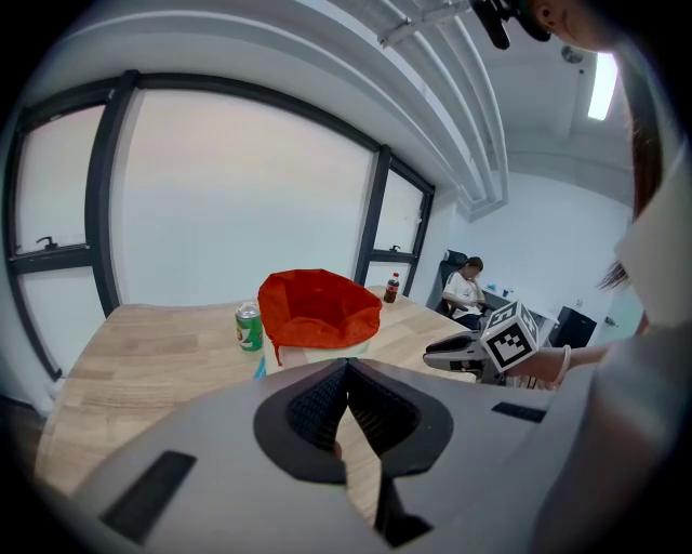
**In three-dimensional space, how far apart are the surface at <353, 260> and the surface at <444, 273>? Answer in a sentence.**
It's about 1111 mm.

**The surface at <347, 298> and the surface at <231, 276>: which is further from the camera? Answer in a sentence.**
The surface at <231, 276> is the more distant one.

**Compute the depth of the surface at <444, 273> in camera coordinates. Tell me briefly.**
About 1671 mm from the camera.

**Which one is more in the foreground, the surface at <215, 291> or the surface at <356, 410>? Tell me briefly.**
The surface at <356, 410>, I think.

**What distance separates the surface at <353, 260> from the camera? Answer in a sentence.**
The camera is 1345 mm from the surface at <353, 260>.

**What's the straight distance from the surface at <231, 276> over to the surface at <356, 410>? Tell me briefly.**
About 987 mm, straight-line.

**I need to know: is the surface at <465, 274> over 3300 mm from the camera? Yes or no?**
No

